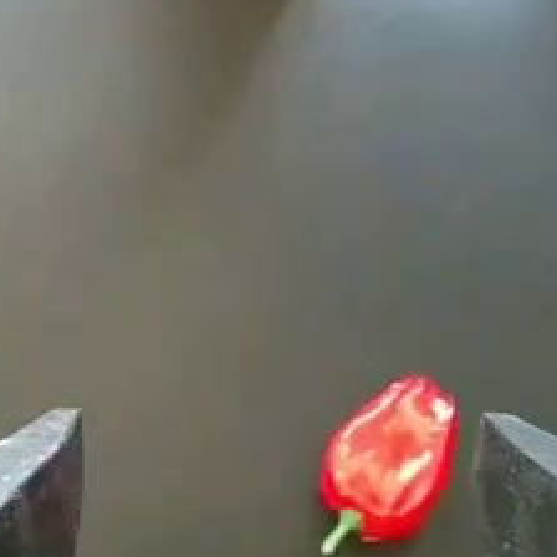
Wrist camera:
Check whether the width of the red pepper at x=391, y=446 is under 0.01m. Nope.
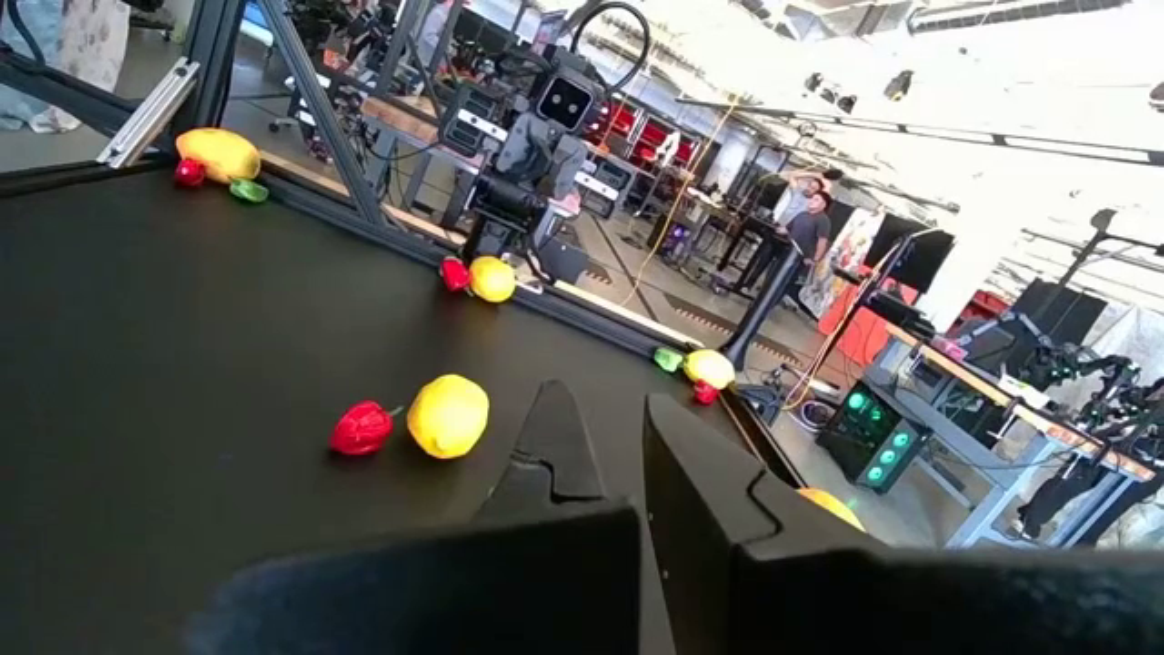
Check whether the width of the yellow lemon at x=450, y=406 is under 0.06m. Yep.
